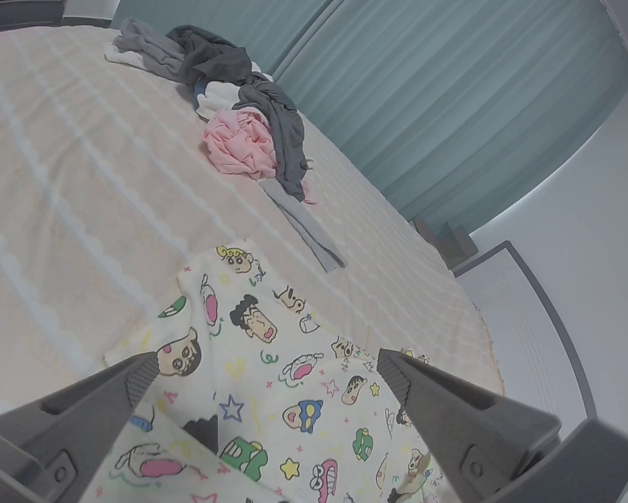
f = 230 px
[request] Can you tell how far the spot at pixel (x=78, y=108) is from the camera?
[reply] About 19.8 centimetres.
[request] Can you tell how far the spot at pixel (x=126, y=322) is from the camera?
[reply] About 16.1 centimetres.
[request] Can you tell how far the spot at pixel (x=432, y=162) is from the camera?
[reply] About 142.0 centimetres.
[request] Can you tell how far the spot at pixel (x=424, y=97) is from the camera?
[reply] About 119.4 centimetres.
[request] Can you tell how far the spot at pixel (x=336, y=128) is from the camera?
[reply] About 138.9 centimetres.
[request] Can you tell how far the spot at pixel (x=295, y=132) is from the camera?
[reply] About 46.9 centimetres.
